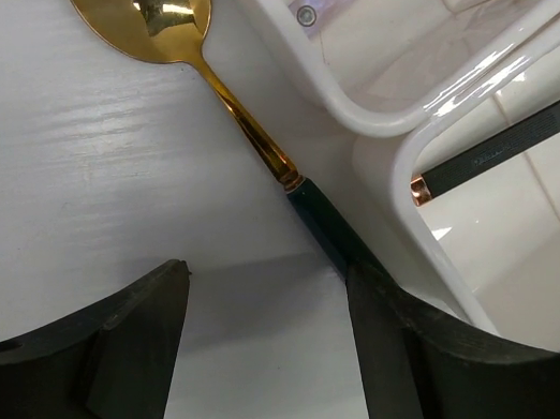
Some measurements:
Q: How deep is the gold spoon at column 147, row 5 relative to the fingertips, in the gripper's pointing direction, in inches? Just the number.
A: 2.0
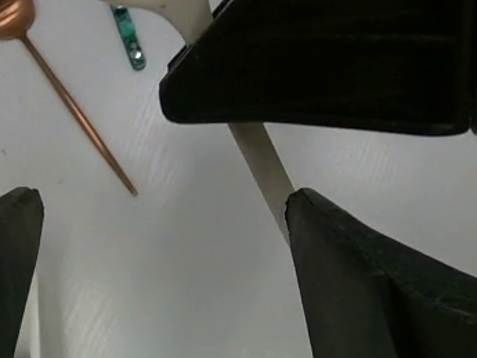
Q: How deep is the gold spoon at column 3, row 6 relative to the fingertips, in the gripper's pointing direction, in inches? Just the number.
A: 10.7
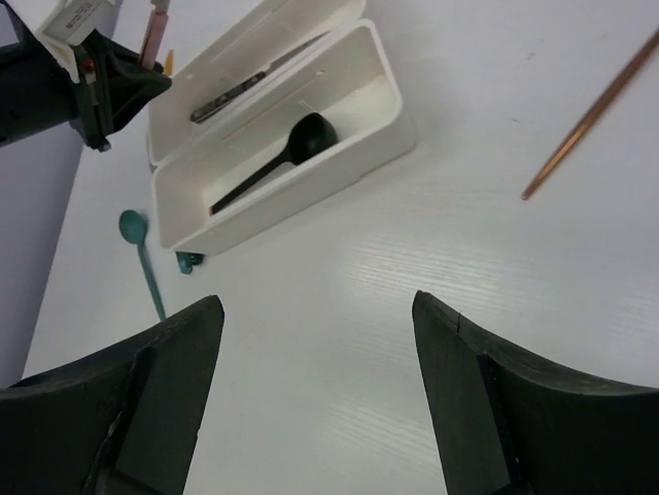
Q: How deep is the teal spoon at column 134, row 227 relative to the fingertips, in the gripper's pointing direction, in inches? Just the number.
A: 10.7
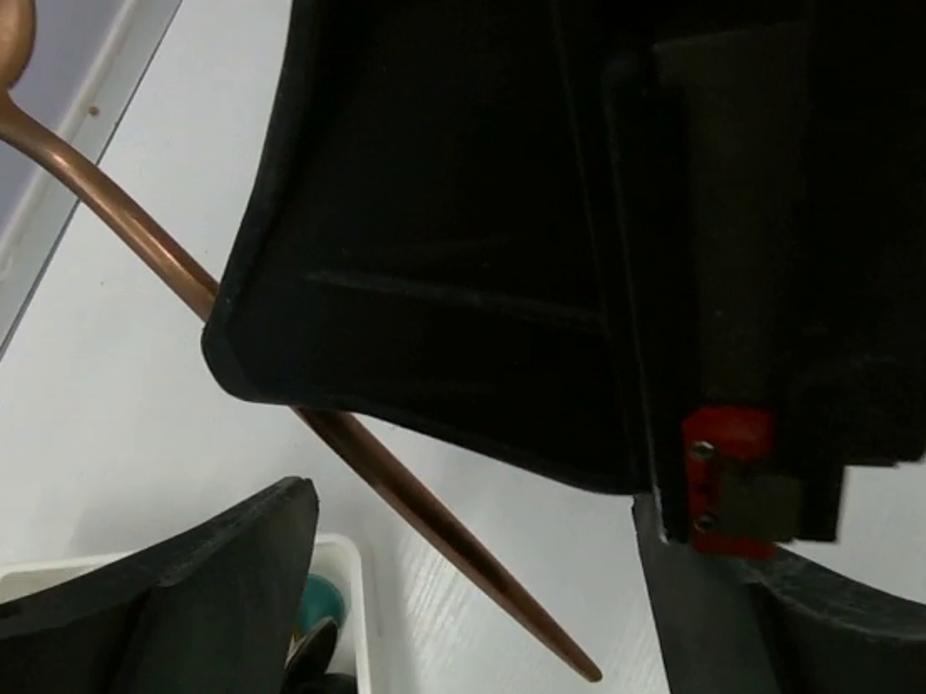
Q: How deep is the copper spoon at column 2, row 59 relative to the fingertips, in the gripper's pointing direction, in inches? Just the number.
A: 1.1
